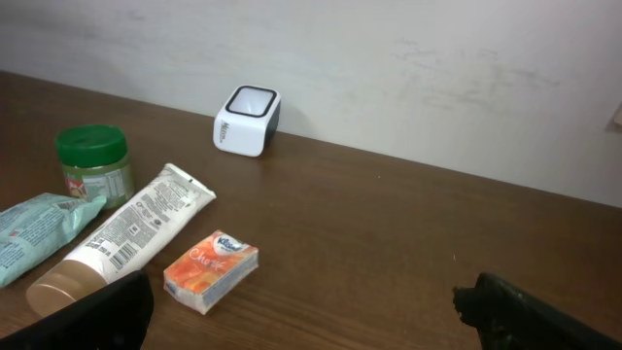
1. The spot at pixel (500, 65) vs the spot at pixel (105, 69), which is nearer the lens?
The spot at pixel (500, 65).
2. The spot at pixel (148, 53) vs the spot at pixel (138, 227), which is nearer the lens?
The spot at pixel (138, 227).
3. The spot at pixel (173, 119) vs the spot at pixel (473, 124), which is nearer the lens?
The spot at pixel (473, 124).
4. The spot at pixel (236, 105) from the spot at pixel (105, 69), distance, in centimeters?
37.9cm.
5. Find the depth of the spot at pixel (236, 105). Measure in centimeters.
54.5cm.
